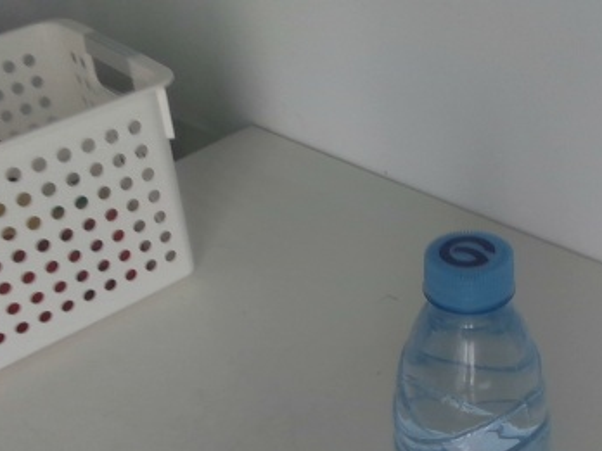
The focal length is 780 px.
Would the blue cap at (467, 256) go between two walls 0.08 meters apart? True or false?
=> true
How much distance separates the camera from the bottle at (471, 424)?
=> 0.288 meters
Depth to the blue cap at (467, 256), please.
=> 0.280 meters
